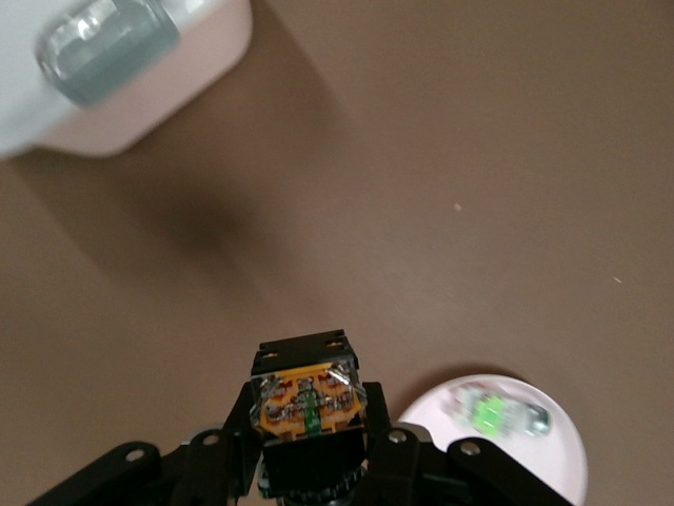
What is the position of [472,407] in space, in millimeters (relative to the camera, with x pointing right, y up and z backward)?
(115, -132, -350)

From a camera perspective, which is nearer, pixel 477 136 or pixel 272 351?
pixel 272 351

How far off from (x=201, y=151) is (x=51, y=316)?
7.68 inches

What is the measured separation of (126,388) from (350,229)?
0.796ft

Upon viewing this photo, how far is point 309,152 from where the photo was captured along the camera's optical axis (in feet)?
1.173

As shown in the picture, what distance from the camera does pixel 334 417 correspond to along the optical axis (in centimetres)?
13.3

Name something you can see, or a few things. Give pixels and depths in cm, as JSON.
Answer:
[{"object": "pink plate", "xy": [548, 464], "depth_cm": 37.7}, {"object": "orange switch", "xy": [309, 401], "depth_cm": 13.5}]

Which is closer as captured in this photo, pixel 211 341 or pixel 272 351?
pixel 272 351

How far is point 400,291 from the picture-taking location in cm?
36.7

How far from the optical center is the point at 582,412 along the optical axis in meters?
0.381

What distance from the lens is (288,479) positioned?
0.130 meters

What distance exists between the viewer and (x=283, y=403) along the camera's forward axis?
0.134 m

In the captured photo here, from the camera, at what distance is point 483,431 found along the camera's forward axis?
1.138ft

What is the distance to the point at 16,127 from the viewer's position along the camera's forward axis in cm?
20.1

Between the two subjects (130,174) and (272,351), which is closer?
(272,351)

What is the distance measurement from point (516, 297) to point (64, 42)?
372mm

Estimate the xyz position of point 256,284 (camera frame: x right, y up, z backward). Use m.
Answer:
(-0.073, -0.026, -0.360)

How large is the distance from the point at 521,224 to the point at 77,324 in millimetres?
405
